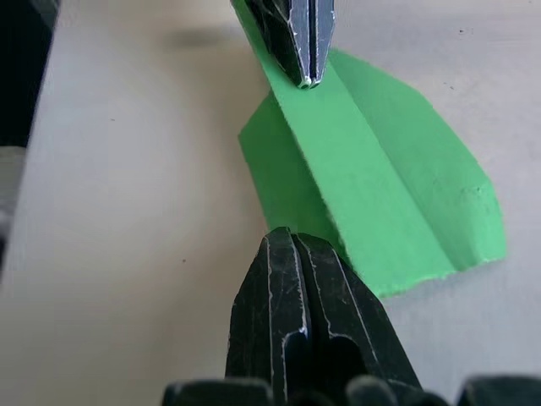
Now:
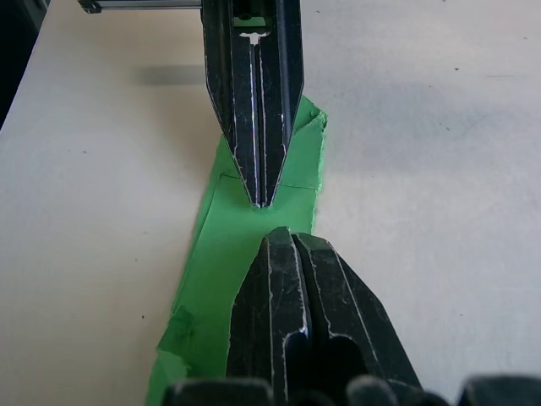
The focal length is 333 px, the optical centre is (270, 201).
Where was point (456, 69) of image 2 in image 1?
[460, 31]
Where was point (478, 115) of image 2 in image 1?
[480, 74]
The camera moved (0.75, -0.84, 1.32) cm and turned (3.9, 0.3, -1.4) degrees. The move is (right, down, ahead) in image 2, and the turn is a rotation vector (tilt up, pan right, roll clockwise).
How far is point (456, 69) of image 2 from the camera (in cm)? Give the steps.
Match in image 1: (460, 31)
Lens distortion: small
With the camera's turn undone = (460, 31) rotated by (-3.9, -0.3, 1.4) degrees = (456, 64)
Parallax in y = 64 - 69 = -5 px, too small to triangulate
Estimated depth ≈ 15.2 cm
